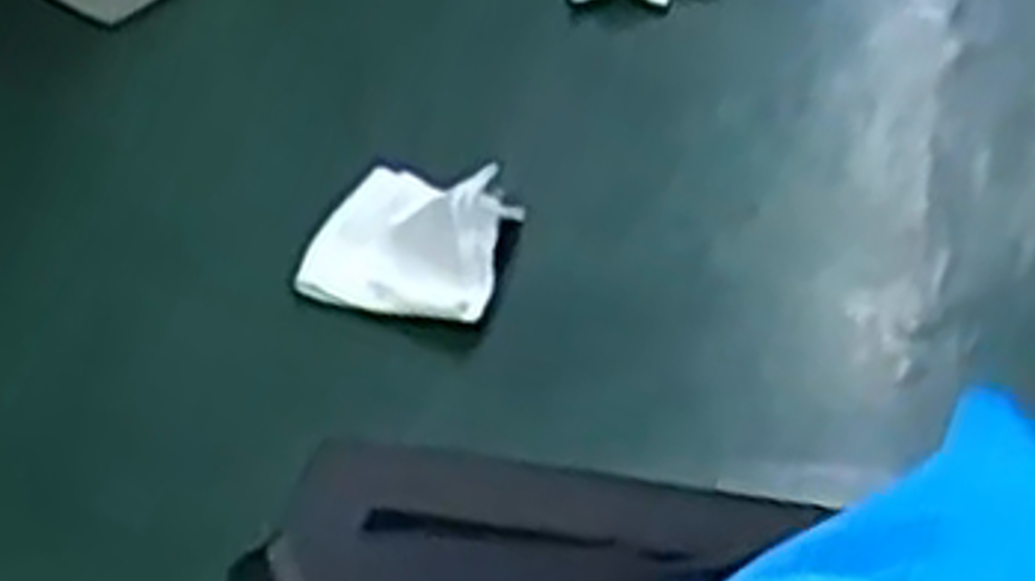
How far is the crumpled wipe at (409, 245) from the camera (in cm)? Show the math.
Opposite edges: (294, 288), (523, 212)
Real span ≈ 6.6 cm
Span in pixels = sqrt((523 - 294)^2 + (288 - 212)^2) = 241 px
Focal length ≈ 2050 px
Depth = focal length * real span / span in pixels = 2050 * 6.6 / 241 = 56.1 cm
